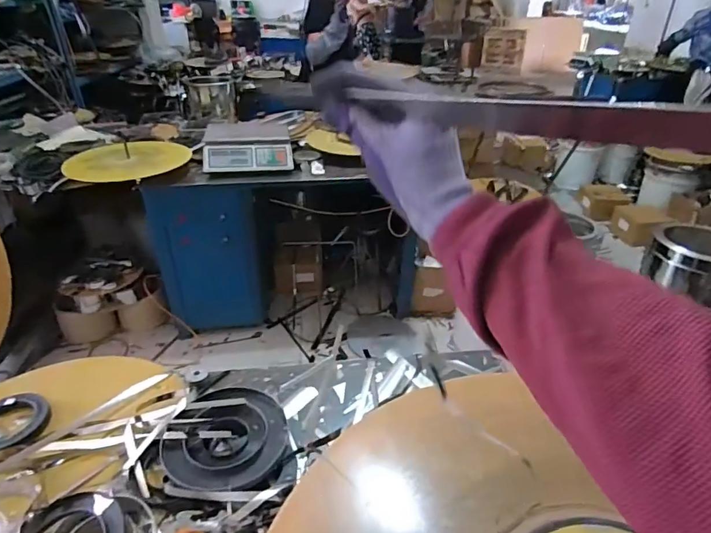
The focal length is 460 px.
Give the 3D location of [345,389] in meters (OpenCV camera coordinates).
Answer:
(-0.018, 0.225, 0.837)

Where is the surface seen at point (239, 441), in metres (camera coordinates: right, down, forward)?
(-0.178, 0.268, 0.702)

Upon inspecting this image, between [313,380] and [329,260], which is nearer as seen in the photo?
[313,380]

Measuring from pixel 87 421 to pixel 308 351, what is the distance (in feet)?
4.031

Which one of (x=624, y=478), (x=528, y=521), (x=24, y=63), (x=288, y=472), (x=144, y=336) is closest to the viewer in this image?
(x=624, y=478)

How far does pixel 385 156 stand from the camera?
1.033 ft

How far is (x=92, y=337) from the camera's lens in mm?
1929

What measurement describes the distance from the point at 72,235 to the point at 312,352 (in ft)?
3.543

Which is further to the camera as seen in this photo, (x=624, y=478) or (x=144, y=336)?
(x=144, y=336)

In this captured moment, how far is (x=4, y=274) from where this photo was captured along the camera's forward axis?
5.079 feet

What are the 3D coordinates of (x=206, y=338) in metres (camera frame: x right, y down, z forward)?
(-0.646, 0.313, 1.994)

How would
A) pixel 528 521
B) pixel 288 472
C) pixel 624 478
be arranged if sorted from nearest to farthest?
pixel 624 478, pixel 528 521, pixel 288 472

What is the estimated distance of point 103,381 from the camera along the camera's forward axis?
0.880 m

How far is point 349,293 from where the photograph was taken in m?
2.286

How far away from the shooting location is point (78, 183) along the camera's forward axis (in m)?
1.621

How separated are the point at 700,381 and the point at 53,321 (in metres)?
2.175

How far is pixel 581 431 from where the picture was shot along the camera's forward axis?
0.237 meters

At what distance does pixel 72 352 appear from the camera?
1913 millimetres

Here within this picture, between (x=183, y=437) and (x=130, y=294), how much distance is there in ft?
4.690

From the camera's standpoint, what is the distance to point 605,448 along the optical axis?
227 mm

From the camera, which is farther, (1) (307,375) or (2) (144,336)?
(2) (144,336)

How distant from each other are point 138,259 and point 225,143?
0.623 metres

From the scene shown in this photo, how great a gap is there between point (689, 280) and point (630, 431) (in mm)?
1287
